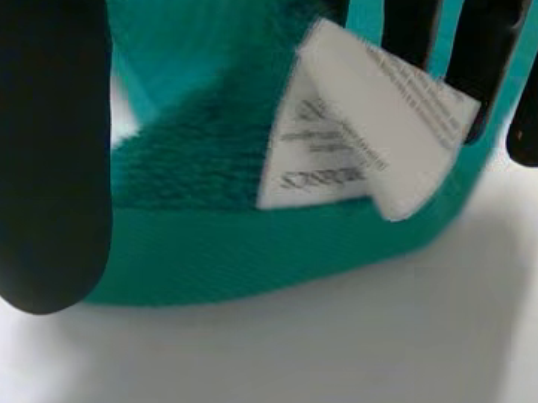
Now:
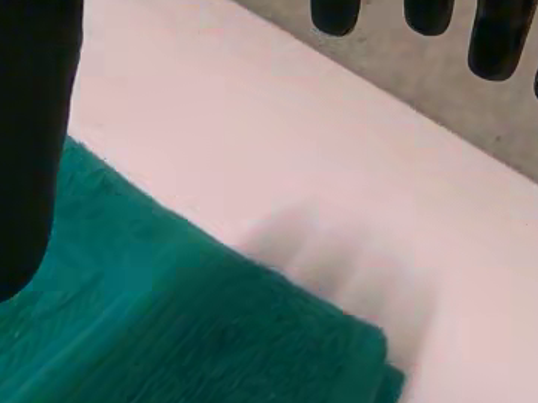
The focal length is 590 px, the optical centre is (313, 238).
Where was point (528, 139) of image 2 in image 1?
out of view
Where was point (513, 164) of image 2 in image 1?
out of view
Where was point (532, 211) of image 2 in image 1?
out of view
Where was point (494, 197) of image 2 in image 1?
out of view
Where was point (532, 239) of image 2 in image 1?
out of view
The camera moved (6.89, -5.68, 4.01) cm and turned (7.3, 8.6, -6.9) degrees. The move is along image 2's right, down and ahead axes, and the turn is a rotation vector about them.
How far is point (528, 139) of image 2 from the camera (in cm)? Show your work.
Same point in image 1: out of view, so can't triangulate
Estimated depth ≈ 57.2 cm
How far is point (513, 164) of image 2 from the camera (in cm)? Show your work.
Same point in image 1: out of view, so can't triangulate
Estimated depth ≈ 58.5 cm
